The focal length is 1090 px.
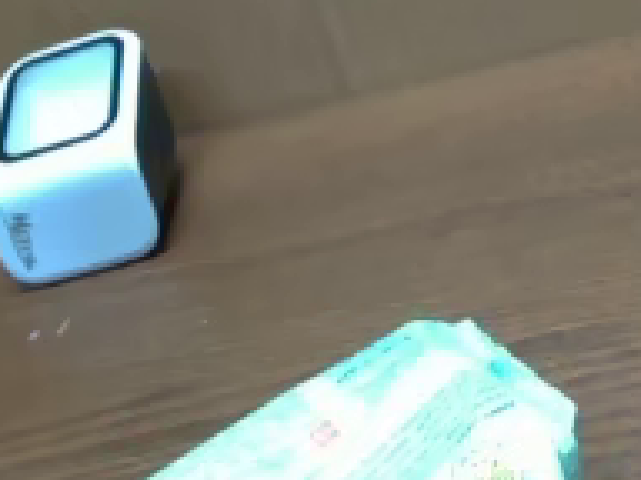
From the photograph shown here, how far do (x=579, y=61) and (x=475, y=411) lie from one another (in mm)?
411

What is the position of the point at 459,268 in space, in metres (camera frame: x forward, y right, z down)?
(0.459, 0.058, 0.011)

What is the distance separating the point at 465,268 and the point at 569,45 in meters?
0.209

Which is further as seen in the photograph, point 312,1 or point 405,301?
point 312,1

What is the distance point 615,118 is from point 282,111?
0.220 metres

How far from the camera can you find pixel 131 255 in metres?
0.554

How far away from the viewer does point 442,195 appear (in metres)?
0.515

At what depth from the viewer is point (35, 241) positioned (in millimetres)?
552

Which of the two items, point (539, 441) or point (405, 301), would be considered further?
point (405, 301)

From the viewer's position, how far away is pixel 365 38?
24.65 inches

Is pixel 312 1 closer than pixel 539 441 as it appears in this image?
No

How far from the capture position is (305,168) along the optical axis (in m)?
0.584

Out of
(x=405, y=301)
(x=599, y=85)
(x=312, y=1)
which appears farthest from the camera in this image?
(x=312, y=1)

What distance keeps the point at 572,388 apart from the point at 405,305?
92 millimetres

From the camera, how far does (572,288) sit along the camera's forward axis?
1.379ft

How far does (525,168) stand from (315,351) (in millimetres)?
142

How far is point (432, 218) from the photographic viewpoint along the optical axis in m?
0.501

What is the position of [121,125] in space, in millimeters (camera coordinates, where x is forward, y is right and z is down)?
(546, -101, -59)

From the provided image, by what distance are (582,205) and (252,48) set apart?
25.4 cm

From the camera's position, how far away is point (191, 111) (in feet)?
2.214

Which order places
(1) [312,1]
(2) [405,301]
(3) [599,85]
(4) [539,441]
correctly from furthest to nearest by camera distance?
(1) [312,1] > (3) [599,85] > (2) [405,301] > (4) [539,441]

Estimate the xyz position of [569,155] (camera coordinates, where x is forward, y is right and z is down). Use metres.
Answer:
(0.506, 0.116, -0.040)

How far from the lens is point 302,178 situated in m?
0.577
